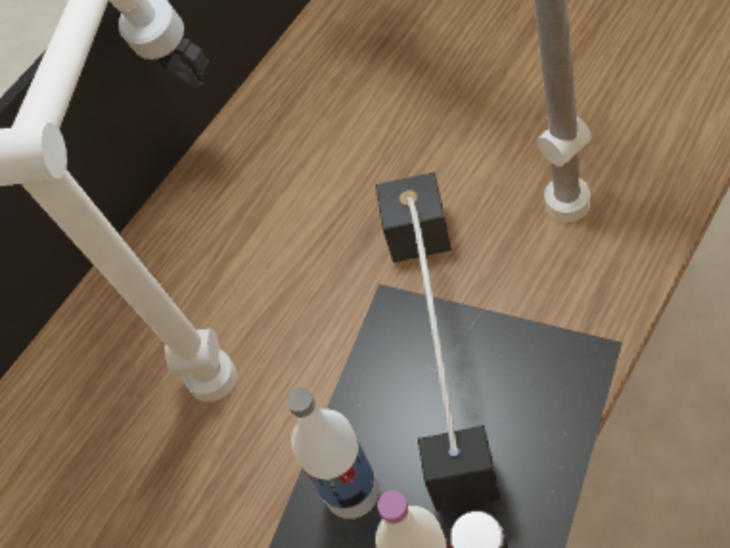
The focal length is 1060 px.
In this picture, how far from the camera is the bottle at pixel (332, 456)?
A) 0.9 m
B) 1.3 m
B)
Estimate depth: the surface at (514, 98).
A) 1.7 m
B) 2.9 m
A)
Depth of the surface at (332, 271) from the viewer?
A) 1.6 m
B) 2.8 m
A)
How much distance separates the camera from the surface at (491, 62)?
A) 2.7 m
B) 1.8 m
B)
At what distance from the camera does the surface at (575, 152) appear?
A) 6.8 m
B) 1.5 m
C) 3.2 m
B)
What distance is there between the bottle at pixel (332, 456) and the surface at (514, 98)?
A) 1.2 m
B) 0.5 m
C) 0.3 m
D) 0.8 m
D)
Distance of the surface at (409, 188) from the lens?
A) 1.6 m
B) 1.1 m
A)
How much distance separates the camera from the surface at (481, 432)?
A) 2.4 m
B) 1.3 m
C) 4.1 m
B)
